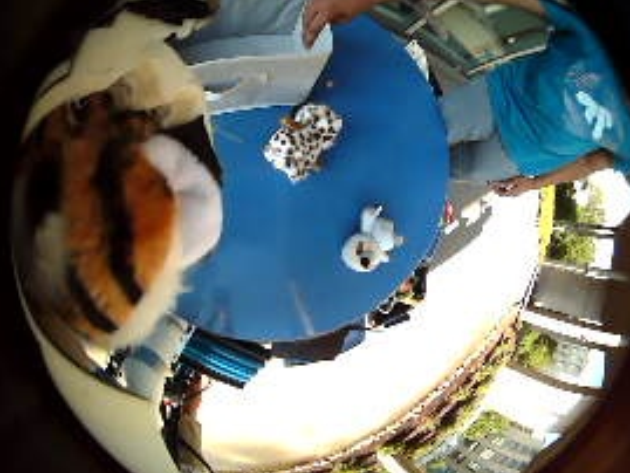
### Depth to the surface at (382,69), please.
35.0cm

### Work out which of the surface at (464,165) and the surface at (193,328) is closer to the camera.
the surface at (193,328)

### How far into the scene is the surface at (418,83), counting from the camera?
39.3cm

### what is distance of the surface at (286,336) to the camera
42.0cm

